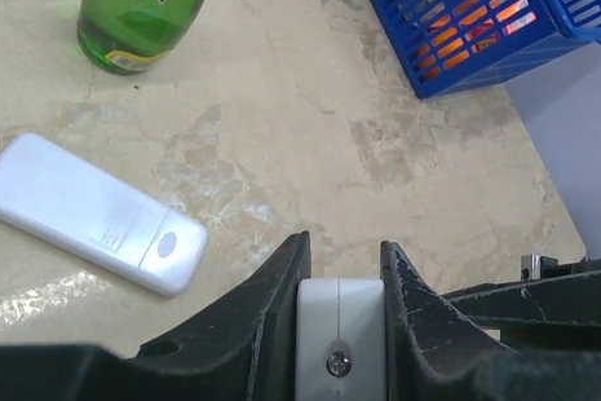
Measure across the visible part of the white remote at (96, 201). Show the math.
Real span ~ 5.3 cm
Edge pixels: (72, 251), (110, 175)
Span in the image = sqrt((110 - 72)**2 + (251 - 175)**2) = 85 px
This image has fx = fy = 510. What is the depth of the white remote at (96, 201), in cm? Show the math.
Depth = focal length * real span / span in the image = 510 * 5.3 / 85 = 31.8 cm
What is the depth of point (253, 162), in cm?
43.0
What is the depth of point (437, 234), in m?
0.558
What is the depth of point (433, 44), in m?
0.600
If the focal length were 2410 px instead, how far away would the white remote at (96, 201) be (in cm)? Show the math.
Depth = focal length * real span / span in the image = 2410 * 5.3 / 85 = 150.3 cm
